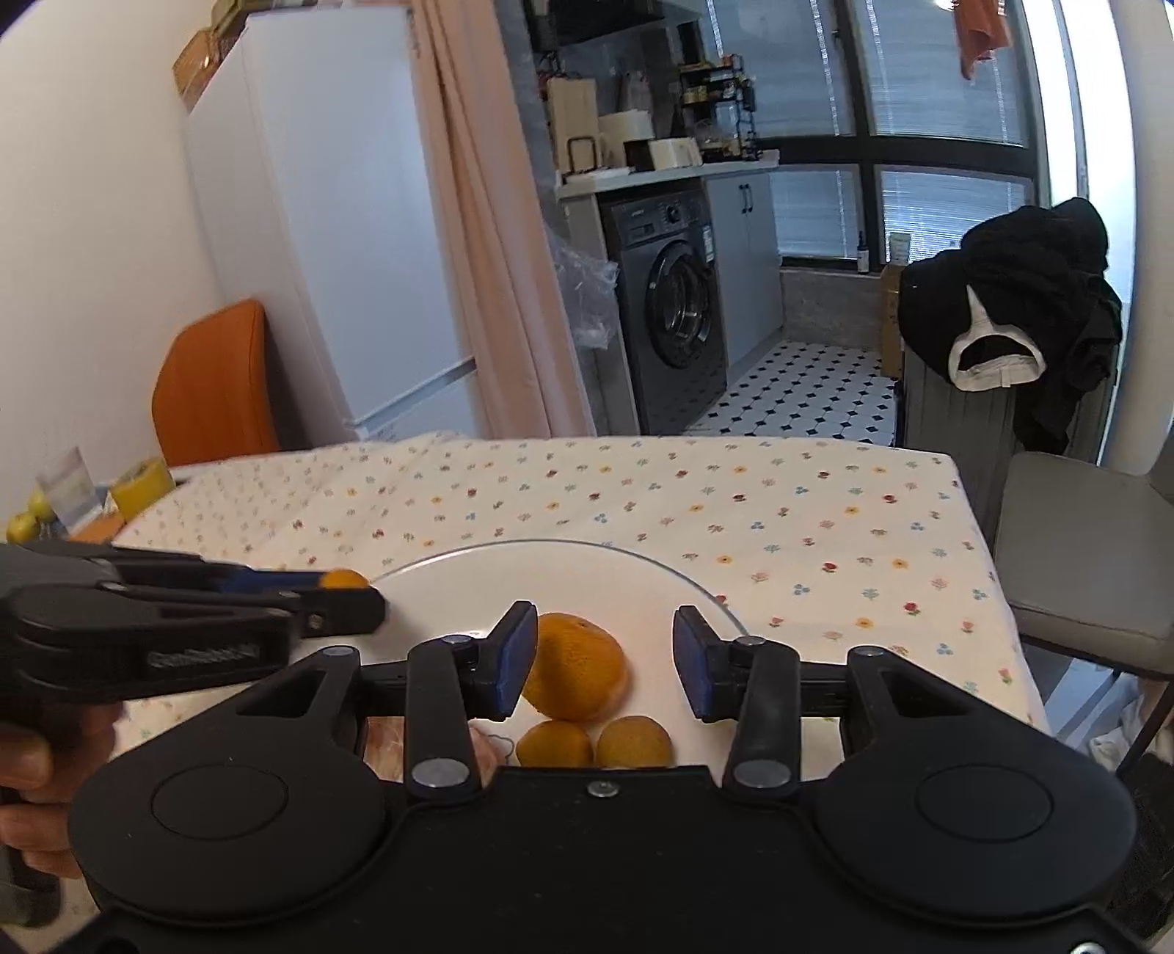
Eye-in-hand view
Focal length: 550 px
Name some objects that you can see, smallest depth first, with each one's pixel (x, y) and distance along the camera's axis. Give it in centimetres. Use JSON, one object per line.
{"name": "orange fruit", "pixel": [632, 741], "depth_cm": 16.2}
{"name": "orange fruit", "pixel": [549, 743], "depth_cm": 16.7}
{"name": "orange fruit", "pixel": [578, 673], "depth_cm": 17.5}
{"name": "white plate", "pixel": [635, 598], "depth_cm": 21.0}
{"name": "yellow tape roll", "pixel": [150, 481], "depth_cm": 44.8}
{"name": "white refrigerator", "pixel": [309, 166], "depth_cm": 76.8}
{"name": "orange chair", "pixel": [210, 403], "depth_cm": 100.3}
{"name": "pink curtain", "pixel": [510, 304], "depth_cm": 114.9}
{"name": "wooden cutting board", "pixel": [572, 105], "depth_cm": 132.3}
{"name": "black washing machine", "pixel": [661, 243], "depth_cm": 160.7}

